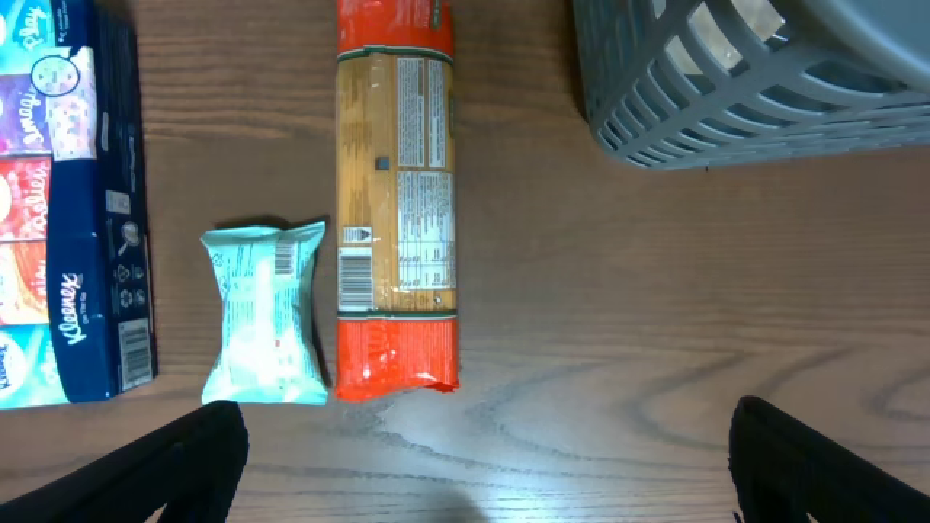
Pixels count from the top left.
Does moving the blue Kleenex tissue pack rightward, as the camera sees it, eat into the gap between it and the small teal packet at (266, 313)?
yes
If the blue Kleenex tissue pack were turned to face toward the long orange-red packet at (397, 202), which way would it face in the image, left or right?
right
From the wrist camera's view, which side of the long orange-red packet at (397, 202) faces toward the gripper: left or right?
right
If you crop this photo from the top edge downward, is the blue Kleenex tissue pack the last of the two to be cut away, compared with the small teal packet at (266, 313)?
no
